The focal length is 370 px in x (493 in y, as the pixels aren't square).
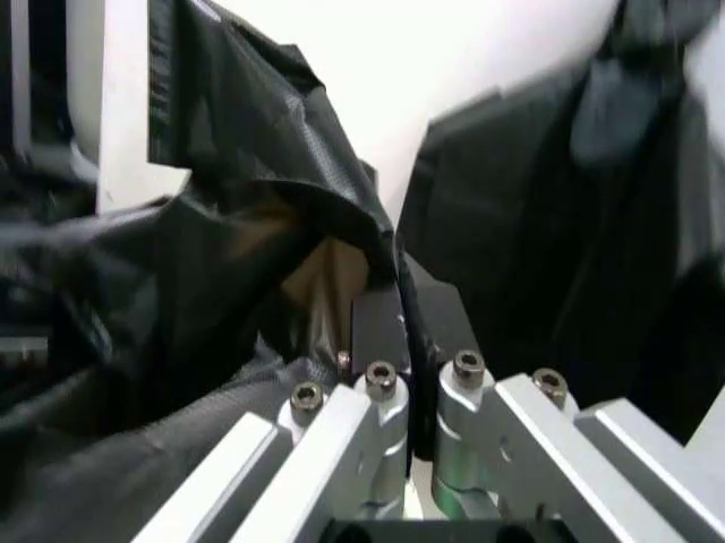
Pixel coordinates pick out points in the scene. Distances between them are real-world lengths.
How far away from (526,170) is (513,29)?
11.6 centimetres

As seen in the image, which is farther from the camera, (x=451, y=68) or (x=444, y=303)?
(x=451, y=68)

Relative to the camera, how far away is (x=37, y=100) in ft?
3.09

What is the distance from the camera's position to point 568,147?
316 mm

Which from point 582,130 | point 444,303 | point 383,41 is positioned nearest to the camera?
point 444,303

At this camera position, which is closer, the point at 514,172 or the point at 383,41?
the point at 514,172

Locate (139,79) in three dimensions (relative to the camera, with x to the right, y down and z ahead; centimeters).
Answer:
(-36.7, -24.6, 61.3)

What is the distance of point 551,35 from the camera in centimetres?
34.5

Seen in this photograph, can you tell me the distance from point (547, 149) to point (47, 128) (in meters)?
1.21

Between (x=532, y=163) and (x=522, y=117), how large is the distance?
0.105 ft

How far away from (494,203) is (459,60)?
0.13m

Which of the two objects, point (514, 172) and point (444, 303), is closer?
point (444, 303)

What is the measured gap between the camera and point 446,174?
1.137 feet

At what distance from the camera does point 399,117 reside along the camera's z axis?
42.6 centimetres

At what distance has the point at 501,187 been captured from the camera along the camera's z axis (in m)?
0.33

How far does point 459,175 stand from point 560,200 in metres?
0.09

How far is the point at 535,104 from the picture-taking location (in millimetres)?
321

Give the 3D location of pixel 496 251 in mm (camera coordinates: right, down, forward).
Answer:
(131, -16, 345)

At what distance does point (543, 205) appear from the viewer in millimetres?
326

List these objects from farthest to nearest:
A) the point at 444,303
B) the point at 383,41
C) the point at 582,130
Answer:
the point at 383,41
the point at 582,130
the point at 444,303

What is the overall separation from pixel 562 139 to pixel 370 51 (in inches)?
8.86

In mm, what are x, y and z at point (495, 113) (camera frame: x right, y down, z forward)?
(124, -109, 330)

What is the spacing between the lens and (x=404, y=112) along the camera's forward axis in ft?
1.39
